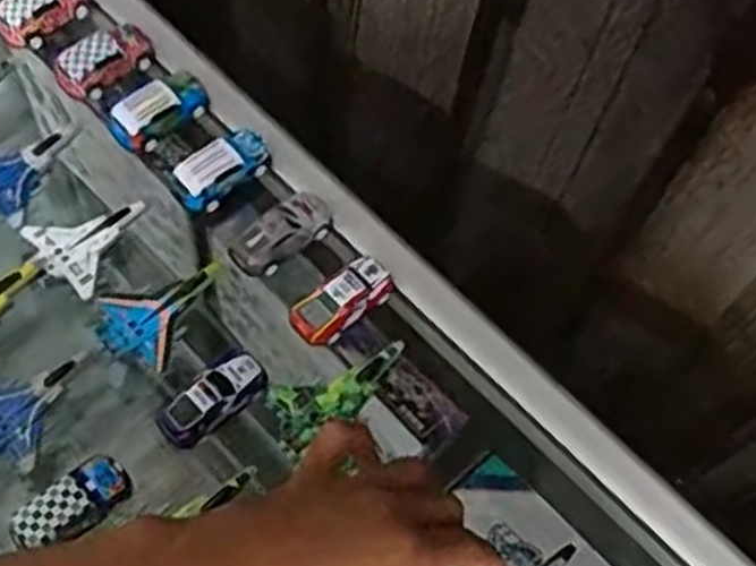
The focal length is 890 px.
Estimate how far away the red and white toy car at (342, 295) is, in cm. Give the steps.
Endpoints: (298, 335), (384, 268)
Actual size ≈ 6.2 cm
Size in the image = √((384 - 298)² + (335 - 268)²) = 109 px
Depth = focal length · actual size / size in the image = 890 · 6.2 / 109 = 50.6 cm
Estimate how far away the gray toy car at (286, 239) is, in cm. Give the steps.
Endpoints: (236, 265), (325, 201)
Actual size ≈ 6.5 cm
Size in the image = √((325 - 236)² + (265 - 201)²) = 110 px
Depth = focal length · actual size / size in the image = 890 · 6.5 / 110 = 52.6 cm
